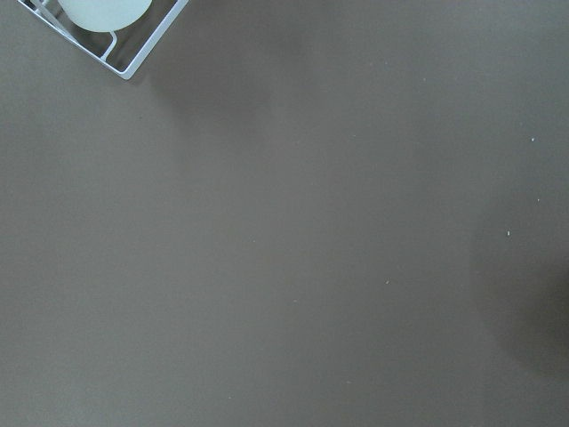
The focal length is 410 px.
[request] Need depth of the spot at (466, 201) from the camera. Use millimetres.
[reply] Depth: 414mm.
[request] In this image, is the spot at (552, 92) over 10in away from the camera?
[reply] yes
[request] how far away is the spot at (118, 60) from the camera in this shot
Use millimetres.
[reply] Its depth is about 403mm.
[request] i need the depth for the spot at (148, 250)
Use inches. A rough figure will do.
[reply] 16in from the camera.
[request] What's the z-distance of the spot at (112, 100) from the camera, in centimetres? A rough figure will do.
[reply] Somewhere near 40cm.
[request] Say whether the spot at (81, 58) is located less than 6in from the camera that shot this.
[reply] no
